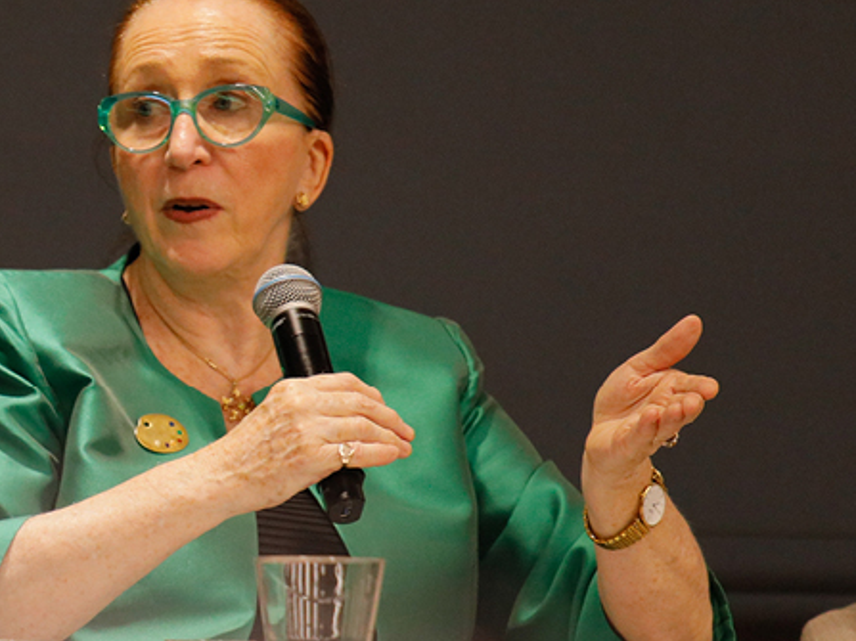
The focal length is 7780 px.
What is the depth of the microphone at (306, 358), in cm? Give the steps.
Edge pixels: (272, 268), (359, 518)
Physical span across the line of sight ≈ 18.8 cm
Apparent span = √((359 - 272)² + (518 - 268)²) = 265 px
Distance = focal length · physical span / apparent span = 7780 · 18.8 / 265 = 551.9 cm
